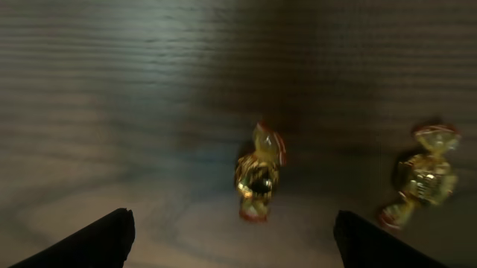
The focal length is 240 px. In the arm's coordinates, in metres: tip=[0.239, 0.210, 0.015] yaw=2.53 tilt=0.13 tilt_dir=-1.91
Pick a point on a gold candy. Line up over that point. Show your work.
Gold candy: at (259, 175)
Spot straight below the gripper: (239, 189)
Offset right in the image: about 0.008 m
Offset up in the image: about 0.008 m
Image right, in the arm's axes = (cos(yaw), sin(yaw)) = (cos(2.53), sin(2.53)) = (-0.819, 0.574)
Image up, in the arm's axes = (-sin(yaw), cos(yaw)) = (-0.574, -0.819)
Move = offset right * image right + offset up * image up = 0.008 * (-0.819, 0.574) + 0.008 * (-0.574, -0.819) = (-0.011, -0.002) m
Goal = tip + move = (0.239, 0.210) + (-0.011, -0.002) = (0.228, 0.208) m
Distance to move = sqrt((-0.011)^2 + (-0.002)^2) = 0.011 m
Lined up before moving (within 0.02 m)? 0.011 < 0.02, so yes
